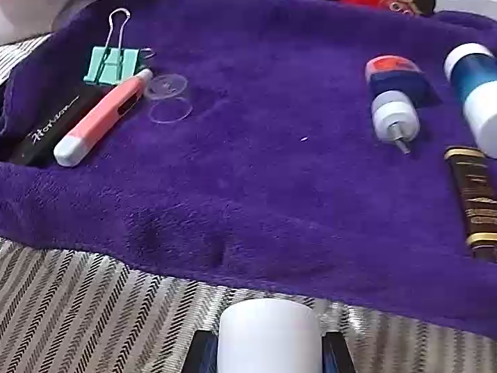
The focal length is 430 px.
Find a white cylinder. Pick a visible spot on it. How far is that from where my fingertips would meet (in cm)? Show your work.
Where the fingertips would meet: pixel (271, 352), depth ≈ 12.9 cm
White cylinder: pixel (268, 341), depth ≈ 10.0 cm
Forward = object depth - fingertip depth = 10.0 - 12.9 = -2.9 cm
Right of the fingertips ≈ -0.1 cm
Down from the fingertips ≈ -1.1 cm
Total distance = √(forward² + right² + down²) = √((-2.9)² + (-0.1)² + (-1.1)²) = 3.1 cm
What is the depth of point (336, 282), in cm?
15.5
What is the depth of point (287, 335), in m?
0.102
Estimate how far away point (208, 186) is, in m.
0.205
